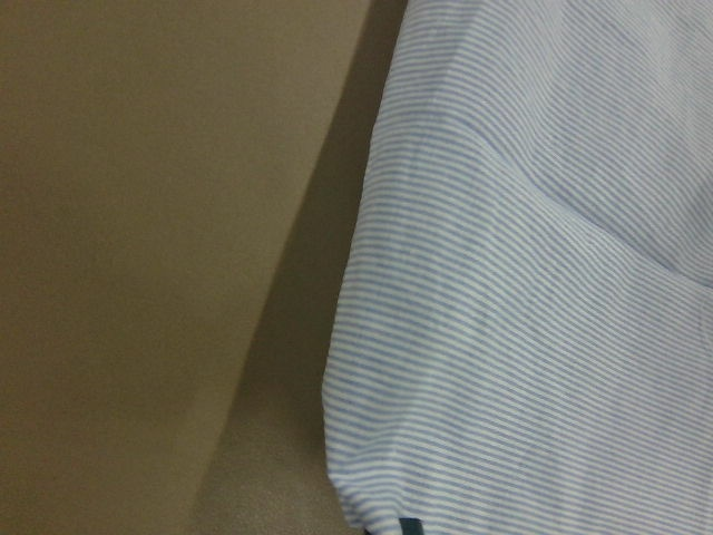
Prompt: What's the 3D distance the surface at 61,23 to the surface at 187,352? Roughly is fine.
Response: 10 centimetres

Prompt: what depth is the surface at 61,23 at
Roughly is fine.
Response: 15 centimetres

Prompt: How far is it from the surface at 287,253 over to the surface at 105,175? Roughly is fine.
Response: 6 centimetres

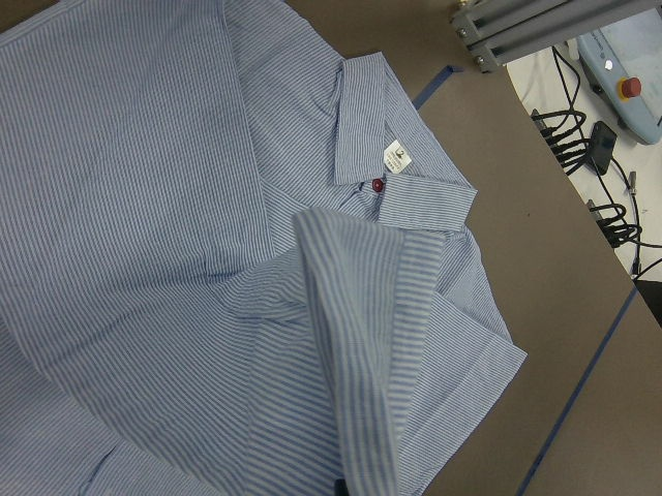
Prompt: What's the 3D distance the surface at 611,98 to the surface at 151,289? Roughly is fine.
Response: 73 centimetres

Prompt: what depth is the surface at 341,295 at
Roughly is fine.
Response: 16 centimetres

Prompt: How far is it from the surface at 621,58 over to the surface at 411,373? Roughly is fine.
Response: 78 centimetres

